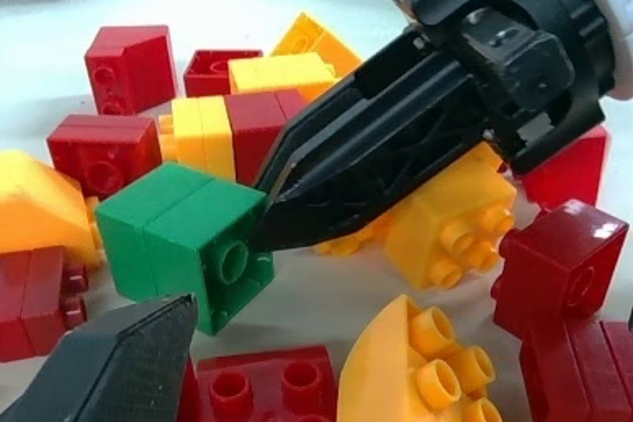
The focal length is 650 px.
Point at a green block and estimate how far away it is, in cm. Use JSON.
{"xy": [200, 257], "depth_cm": 16.7}
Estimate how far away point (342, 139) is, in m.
0.167
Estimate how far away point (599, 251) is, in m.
0.178
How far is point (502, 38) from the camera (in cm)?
14.2
